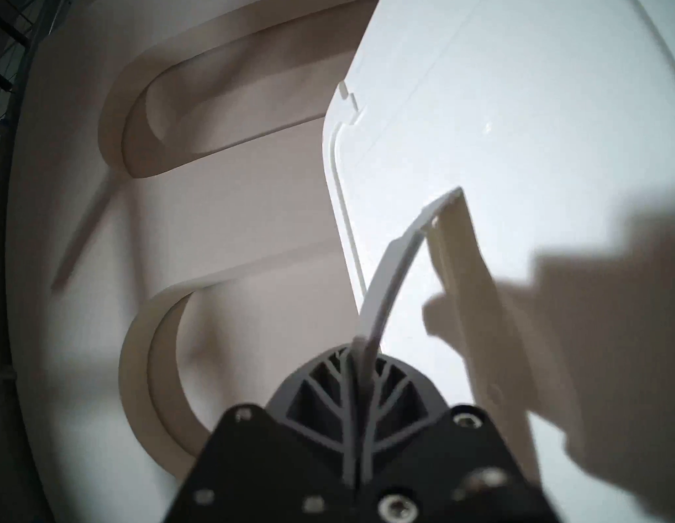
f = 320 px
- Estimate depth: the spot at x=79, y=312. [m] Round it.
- 1.3 m
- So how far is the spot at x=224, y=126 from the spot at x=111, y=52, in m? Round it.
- 0.9 m
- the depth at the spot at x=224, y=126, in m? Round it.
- 1.6 m
